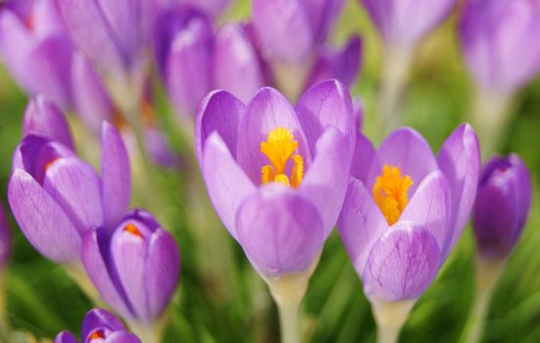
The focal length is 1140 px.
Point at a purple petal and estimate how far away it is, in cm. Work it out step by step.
Position in the image: (461, 175)
Edge pixels: (445, 258), (463, 124)
Apparent size = sqrt((463 - 445)^2 + (258 - 124)^2) = 135 px
Actual size: about 2.9 cm
Depth = focal length * actual size / apparent size = 1140 * 2.9 / 135 = 24.5 cm
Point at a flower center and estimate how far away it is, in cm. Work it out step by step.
Position in the image: (391, 192)
Edge pixels: (390, 224), (392, 166)
Apparent size = sqrt((392 - 390)^2 + (224 - 166)^2) = 58 px
Actual size: about 1.3 cm
Depth = focal length * actual size / apparent size = 1140 * 1.3 / 58 = 25.6 cm
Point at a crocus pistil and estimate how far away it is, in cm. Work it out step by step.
Position in the image: (280, 158)
Edge pixels: (277, 127), (285, 184)
Apparent size = sqrt((285 - 277)^2 + (184 - 127)^2) = 58 px
Actual size: about 1.2 cm
Depth = focal length * actual size / apparent size = 1140 * 1.2 / 58 = 23.6 cm
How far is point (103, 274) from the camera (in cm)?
25.4
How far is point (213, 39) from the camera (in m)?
0.30
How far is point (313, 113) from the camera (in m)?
0.25
